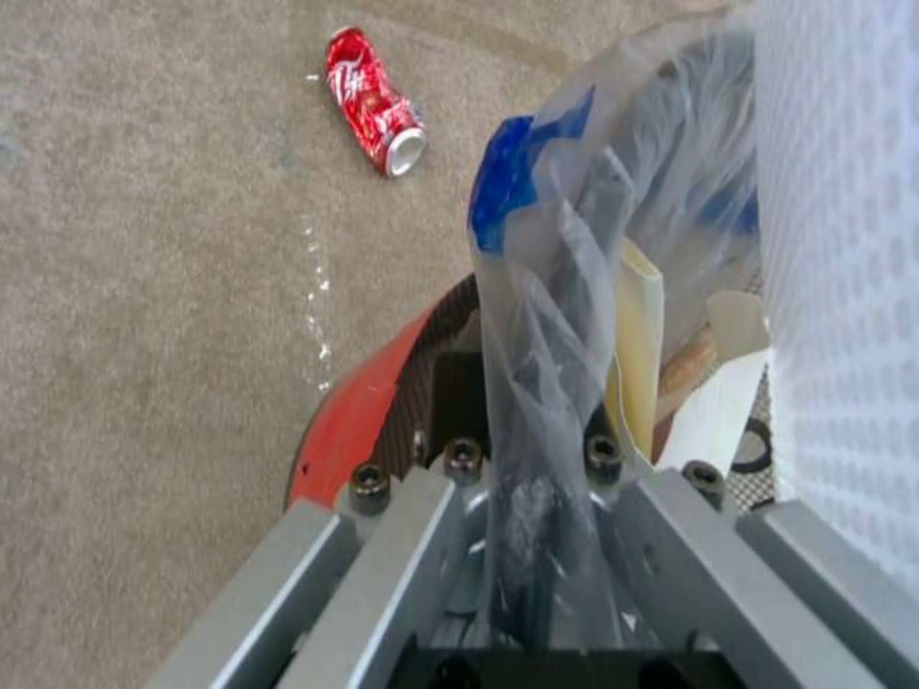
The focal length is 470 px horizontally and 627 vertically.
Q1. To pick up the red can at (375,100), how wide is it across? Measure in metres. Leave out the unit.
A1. 0.061

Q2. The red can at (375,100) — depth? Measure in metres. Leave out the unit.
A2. 0.525

